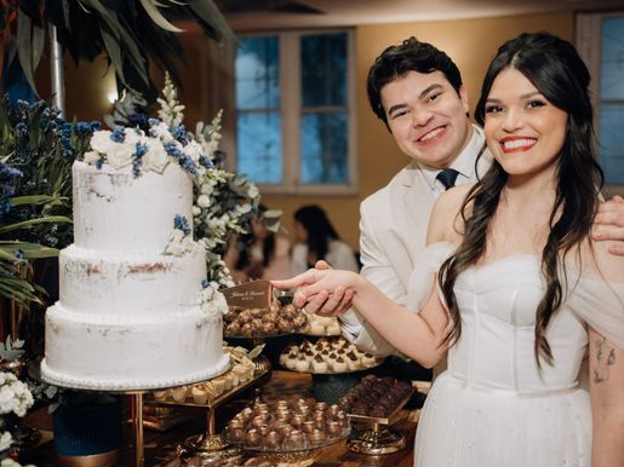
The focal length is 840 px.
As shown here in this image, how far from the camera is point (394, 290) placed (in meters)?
2.92

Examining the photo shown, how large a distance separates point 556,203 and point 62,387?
1303 millimetres

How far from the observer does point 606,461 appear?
6.23ft

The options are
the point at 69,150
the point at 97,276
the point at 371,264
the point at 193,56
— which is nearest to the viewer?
the point at 97,276

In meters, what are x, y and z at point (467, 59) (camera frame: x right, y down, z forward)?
(1.70, -1.90, 9.20)

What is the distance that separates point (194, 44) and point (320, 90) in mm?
1690

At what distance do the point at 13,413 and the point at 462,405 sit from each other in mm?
1124

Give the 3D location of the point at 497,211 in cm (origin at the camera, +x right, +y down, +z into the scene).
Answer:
(47, -6, 214)

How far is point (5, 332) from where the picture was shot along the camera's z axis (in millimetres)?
2520

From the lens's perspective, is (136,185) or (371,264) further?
(371,264)

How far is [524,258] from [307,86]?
8.54 metres

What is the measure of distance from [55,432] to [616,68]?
8.08 m

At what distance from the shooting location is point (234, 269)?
24.5 feet

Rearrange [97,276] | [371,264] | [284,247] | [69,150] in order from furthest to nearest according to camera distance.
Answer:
[284,247], [371,264], [69,150], [97,276]

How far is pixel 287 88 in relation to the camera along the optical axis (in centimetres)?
1036

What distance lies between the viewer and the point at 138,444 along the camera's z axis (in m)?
2.23

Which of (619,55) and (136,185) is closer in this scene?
(136,185)

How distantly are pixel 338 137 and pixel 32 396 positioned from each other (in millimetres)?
8338

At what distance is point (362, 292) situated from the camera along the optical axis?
2.22 meters

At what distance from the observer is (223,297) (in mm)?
2037

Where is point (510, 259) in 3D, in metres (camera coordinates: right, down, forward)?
(0.48, 0.06, 2.02)

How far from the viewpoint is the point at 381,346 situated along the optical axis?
2.61 metres

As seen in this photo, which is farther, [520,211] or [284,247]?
[284,247]
